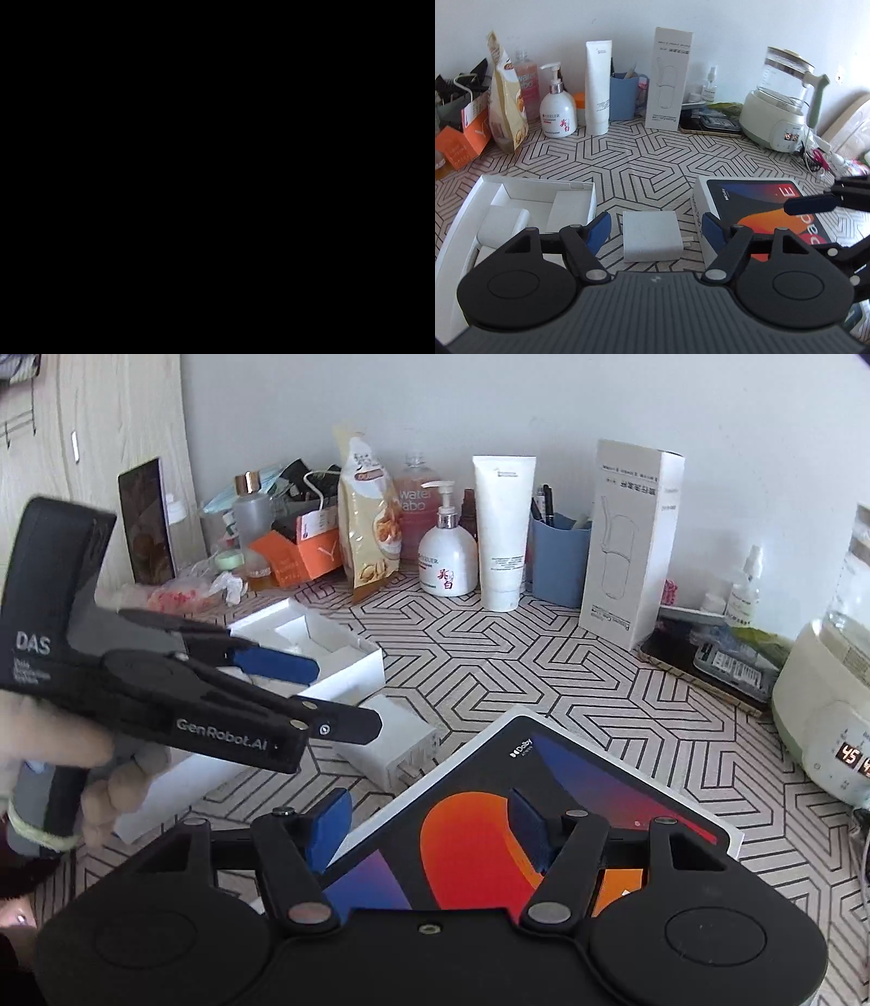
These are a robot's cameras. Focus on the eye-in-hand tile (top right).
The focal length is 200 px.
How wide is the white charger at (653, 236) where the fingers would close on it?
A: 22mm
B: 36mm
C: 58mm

C

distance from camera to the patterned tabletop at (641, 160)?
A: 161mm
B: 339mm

B

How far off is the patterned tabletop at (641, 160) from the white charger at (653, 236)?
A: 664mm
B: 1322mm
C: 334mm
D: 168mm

D

